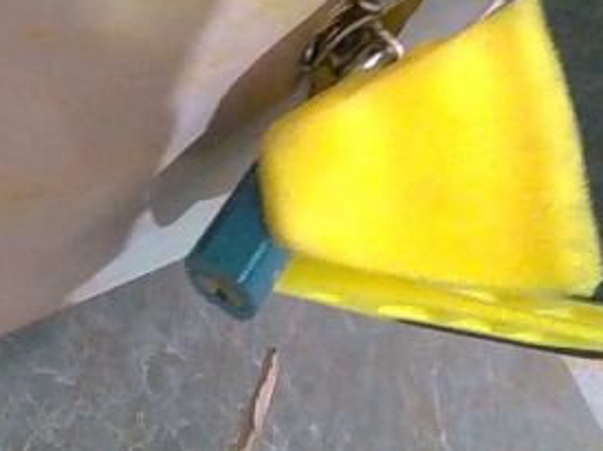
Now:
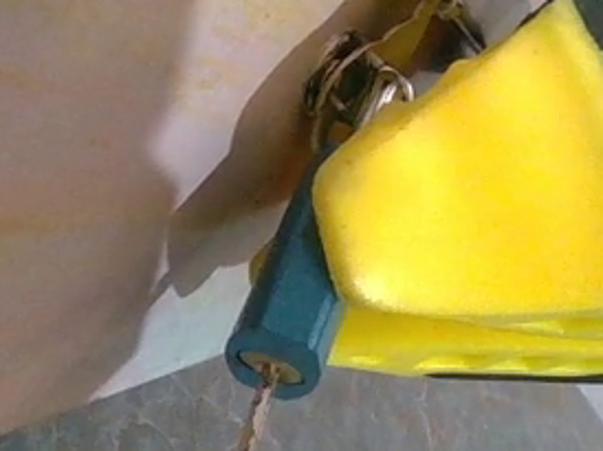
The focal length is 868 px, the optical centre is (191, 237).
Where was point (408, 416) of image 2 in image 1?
[420, 388]
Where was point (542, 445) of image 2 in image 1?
[542, 436]
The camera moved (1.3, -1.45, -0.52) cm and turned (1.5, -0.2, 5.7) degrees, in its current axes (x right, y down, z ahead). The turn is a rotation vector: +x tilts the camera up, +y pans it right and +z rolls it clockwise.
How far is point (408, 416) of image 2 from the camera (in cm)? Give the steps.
Same point in image 1: (420, 388)
Lens distortion: small
Without the rotation = (420, 388) rotated by (-1.5, 0.2, -5.7) degrees = (439, 388)
Disparity in x = 439 - 408 = 31 px
Pixels from centre = 439 - 191 = 248 px
Depth = (focal length * move right - pixels from centre * move ahead) / disparity = (868 * 1.3 - 248 * (-0.52)) / 31 = (1128.4 - (-128.96)) / 31 = 1257.36 / 31 = 40.6 cm
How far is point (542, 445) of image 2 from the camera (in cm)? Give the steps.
Same point in image 1: (542, 436)
Lens distortion: small
Without the rotation = (542, 436) rotated by (-1.5, 0.2, -5.7) degrees = (567, 424)
Disparity in x = 567 - 542 = 25 px
Pixels from centre = 567 - 191 = 376 px
Depth = (focal length * move right - pixels from centre * move ahead) / disparity = (868 * 1.3 - 376 * (-0.52)) / 25 = (1128.4 - (-195.52)) / 25 = 1323.92 / 25 = 53.0 cm
